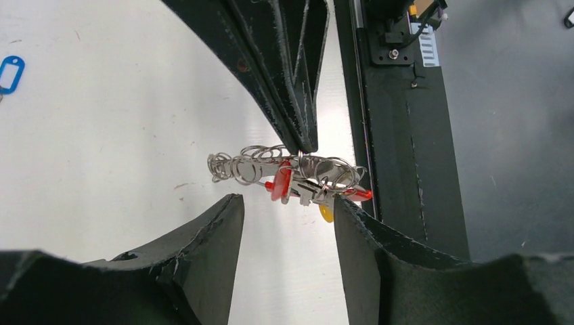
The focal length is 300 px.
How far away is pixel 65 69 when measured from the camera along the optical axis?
36.3 cm

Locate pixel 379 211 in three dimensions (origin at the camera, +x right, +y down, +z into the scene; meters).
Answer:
(0.123, 0.064, 0.409)

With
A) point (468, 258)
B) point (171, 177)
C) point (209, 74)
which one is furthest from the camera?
point (468, 258)

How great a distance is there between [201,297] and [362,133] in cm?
37.4

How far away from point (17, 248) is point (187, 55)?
302 mm

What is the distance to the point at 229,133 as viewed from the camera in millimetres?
386

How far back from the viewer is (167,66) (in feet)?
1.261

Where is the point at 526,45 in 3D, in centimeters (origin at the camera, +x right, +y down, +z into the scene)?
(39.5, -20.0, 48.7)

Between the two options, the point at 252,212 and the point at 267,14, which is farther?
the point at 252,212

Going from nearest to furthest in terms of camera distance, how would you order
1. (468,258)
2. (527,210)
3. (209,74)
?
(209,74) → (468,258) → (527,210)

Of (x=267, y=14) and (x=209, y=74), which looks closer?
(x=267, y=14)

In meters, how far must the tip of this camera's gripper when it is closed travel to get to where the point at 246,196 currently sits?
0.237

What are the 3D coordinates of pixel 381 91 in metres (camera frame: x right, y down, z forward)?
(0.133, -0.108, 0.431)

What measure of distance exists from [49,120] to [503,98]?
64.5cm

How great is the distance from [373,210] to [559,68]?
0.419m

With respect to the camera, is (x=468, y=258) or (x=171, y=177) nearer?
(x=171, y=177)

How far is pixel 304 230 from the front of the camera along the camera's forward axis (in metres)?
0.385

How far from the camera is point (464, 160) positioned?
439mm

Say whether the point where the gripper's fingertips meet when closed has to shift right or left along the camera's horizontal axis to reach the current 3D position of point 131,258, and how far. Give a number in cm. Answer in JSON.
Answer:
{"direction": "left", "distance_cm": 3.6}

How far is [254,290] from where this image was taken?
36.6cm

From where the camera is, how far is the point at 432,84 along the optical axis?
0.446 m

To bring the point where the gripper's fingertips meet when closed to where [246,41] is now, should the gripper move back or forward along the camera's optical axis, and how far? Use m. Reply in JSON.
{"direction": "back", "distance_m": 0.030}

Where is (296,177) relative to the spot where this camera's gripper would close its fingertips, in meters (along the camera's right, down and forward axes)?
(0.005, -0.011, 0.034)

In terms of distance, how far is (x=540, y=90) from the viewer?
0.480 meters

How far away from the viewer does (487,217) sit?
432 mm

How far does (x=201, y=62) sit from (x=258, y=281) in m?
0.295

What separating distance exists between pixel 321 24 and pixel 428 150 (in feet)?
1.101
